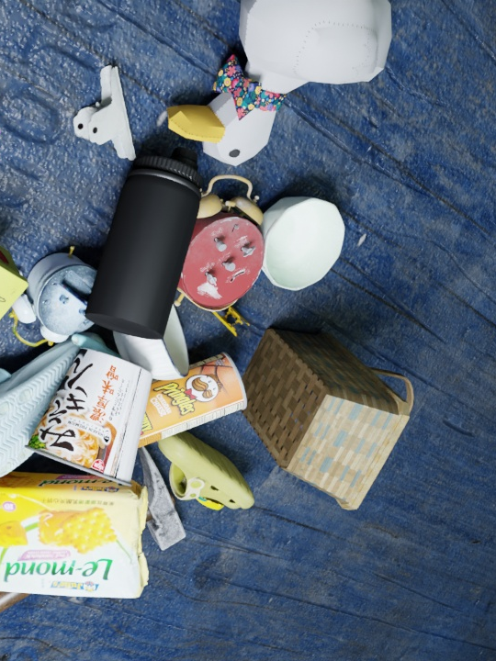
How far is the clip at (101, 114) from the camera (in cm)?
87.6
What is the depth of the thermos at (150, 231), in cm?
89.2
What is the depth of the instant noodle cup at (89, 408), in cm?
91.9
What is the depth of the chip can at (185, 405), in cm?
102.4
